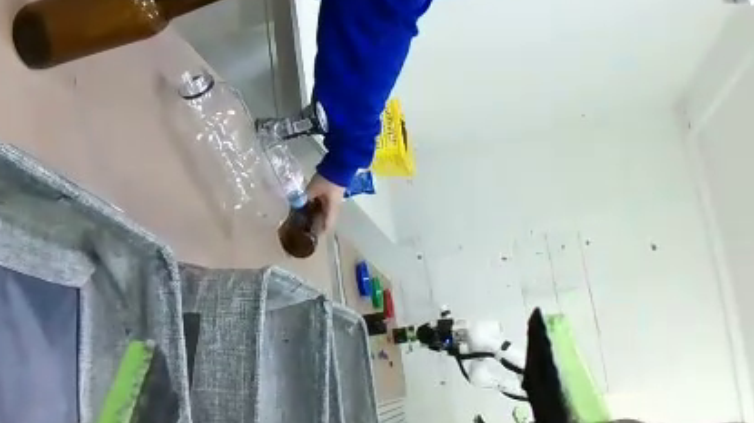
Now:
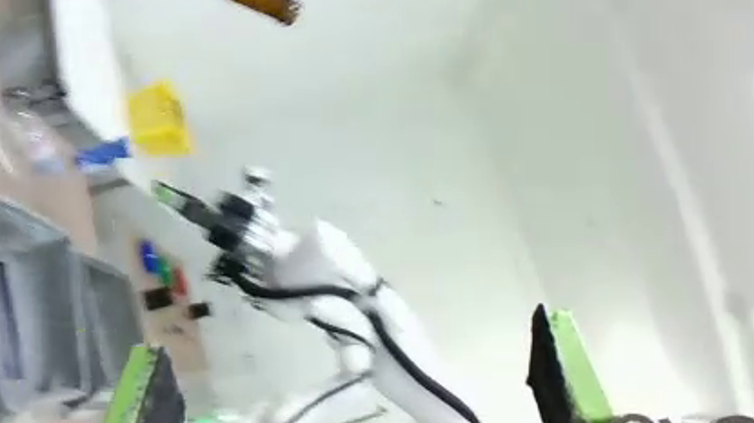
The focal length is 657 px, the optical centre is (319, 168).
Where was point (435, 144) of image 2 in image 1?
[656, 185]
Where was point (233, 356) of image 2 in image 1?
[426, 382]
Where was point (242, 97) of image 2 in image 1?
[466, 121]
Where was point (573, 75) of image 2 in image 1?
out of view
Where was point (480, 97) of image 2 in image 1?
[706, 140]
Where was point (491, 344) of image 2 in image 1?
[688, 399]
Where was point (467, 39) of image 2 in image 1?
[698, 77]
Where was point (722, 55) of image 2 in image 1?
out of view
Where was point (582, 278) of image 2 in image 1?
out of view
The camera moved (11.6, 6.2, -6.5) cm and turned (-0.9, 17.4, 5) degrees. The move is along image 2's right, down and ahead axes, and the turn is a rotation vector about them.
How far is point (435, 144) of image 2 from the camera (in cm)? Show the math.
In image 1: (656, 185)
Lens distortion: too large to triangulate
Depth ≈ 377.0 cm
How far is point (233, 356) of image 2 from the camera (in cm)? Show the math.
In image 1: (426, 382)
Lens distortion: too large to triangulate
Depth ≈ 357.0 cm
